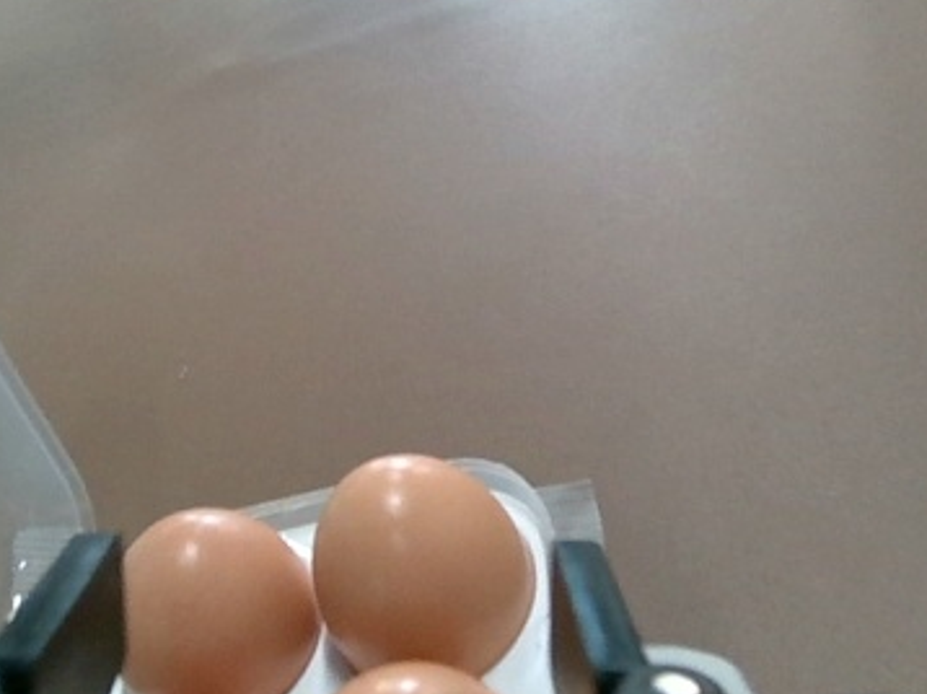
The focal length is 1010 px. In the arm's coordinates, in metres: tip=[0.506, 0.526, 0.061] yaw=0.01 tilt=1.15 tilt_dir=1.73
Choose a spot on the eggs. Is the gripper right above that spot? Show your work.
Eggs: pixel (425, 563)
Going straight down, the gripper lands at: (393, 667)
Offset right in the picture: about 0.010 m
Offset up in the picture: about 0.013 m
Picture right, in the arm's axes = (cos(yaw), sin(yaw)) = (cos(0.01), sin(0.01)) = (1.000, 0.010)
Picture up, in the arm's axes = (-sin(yaw), cos(yaw)) = (-0.010, 1.000)
Move = offset right * picture right + offset up * picture up = 0.010 * (1.000, 0.010) + 0.013 * (-0.010, 1.000) = (0.010, 0.013) m
Goal = tip + move = (0.506, 0.526) + (0.010, 0.013) = (0.516, 0.539) m
Length of the move = sqrt(0.010^2 + 0.013^2) = 0.016 m
Lined up (within 0.02 m)? 0.016 < 0.02, so yes
